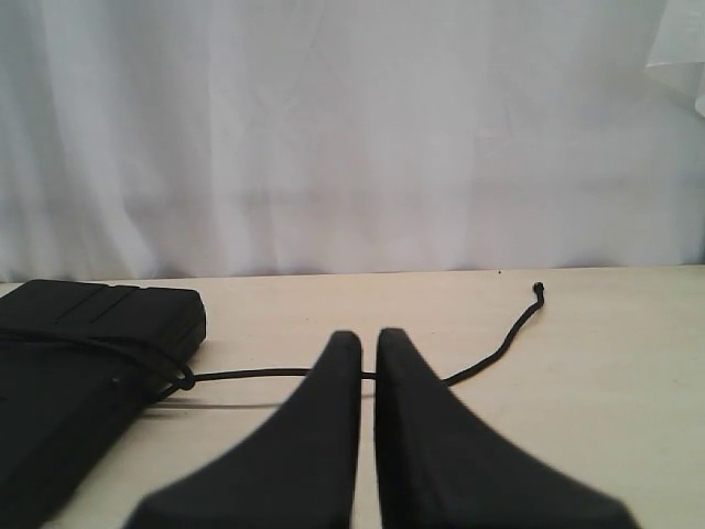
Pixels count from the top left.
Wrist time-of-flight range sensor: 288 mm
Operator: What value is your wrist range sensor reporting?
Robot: 288 mm
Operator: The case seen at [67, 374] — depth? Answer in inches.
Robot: 17.0 inches
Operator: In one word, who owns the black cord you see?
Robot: Unknown
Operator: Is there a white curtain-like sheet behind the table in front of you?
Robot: Yes, a white sheet hangs behind the table.
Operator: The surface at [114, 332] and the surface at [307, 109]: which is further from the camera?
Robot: the surface at [307, 109]
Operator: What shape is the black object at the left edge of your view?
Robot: Blocky, with rounded edges
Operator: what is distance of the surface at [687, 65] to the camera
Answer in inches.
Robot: 24.8 inches
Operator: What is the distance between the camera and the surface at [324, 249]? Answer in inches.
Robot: 29.3 inches
